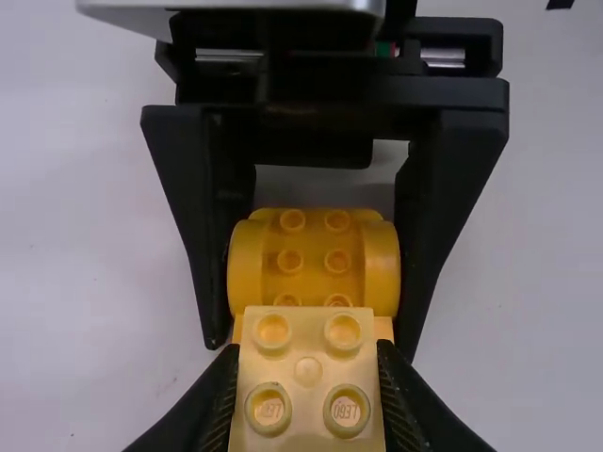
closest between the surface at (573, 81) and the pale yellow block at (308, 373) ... the pale yellow block at (308, 373)
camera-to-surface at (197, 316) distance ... 0.141 meters
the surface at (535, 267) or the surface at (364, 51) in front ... the surface at (364, 51)
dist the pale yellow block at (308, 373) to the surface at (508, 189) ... 0.133 meters
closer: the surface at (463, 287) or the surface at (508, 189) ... the surface at (463, 287)
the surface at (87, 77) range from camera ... 0.214 meters
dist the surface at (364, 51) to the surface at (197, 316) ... 0.109 meters
